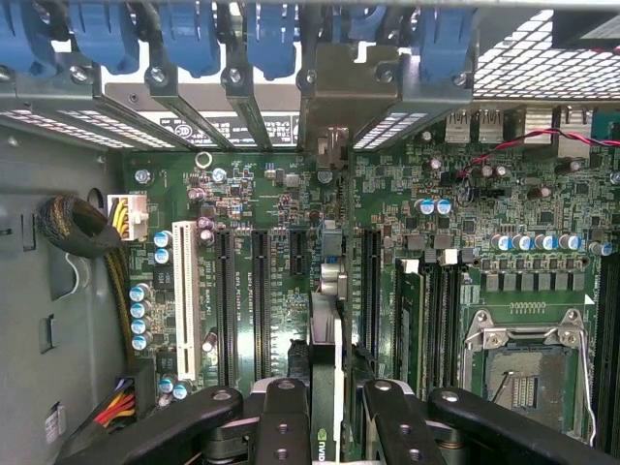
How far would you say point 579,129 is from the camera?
18.7cm

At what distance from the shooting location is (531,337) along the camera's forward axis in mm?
225

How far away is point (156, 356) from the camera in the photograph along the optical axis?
0.704 ft

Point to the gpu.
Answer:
(328,291)

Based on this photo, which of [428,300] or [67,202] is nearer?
[67,202]

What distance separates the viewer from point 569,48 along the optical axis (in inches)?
3.53

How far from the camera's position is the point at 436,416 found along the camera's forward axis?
0.315ft

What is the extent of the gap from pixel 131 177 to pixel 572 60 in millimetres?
206

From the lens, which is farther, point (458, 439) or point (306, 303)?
point (306, 303)

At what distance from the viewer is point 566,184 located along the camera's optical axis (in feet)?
0.719

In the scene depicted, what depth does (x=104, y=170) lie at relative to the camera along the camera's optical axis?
19.9 cm

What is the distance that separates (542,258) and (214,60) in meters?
0.213

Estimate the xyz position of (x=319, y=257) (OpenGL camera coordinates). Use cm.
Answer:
(0.6, -1.1, -21.5)

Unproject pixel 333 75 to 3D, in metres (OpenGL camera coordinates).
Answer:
(0.007, 0.043, -0.101)

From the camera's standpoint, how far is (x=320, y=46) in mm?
98

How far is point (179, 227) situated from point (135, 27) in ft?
0.390

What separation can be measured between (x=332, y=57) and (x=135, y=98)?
2.36 inches
